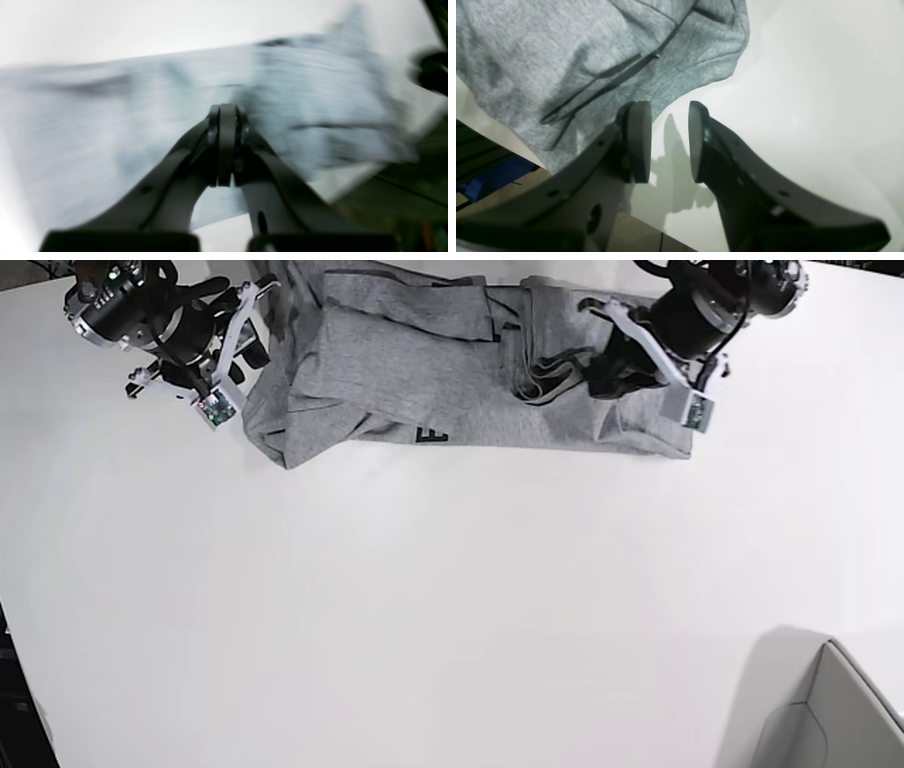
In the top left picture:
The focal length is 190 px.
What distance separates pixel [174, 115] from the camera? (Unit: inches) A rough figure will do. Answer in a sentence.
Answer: Relative to the camera, pixel [174, 115] sits at a depth of 7 inches.
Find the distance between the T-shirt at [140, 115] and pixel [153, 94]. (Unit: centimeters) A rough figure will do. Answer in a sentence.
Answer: The T-shirt at [140, 115] and pixel [153, 94] are 2 centimeters apart.
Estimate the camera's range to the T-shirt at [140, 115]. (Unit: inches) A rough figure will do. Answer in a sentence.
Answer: Looking through the camera, the T-shirt at [140, 115] is about 7 inches away.
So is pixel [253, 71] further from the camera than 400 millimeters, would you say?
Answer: No.
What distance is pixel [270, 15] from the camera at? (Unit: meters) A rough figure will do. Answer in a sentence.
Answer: Pixel [270, 15] lies at roughly 0.22 meters from the camera.
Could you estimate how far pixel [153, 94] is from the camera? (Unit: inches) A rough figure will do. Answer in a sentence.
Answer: From the lens, pixel [153, 94] is about 7 inches away.
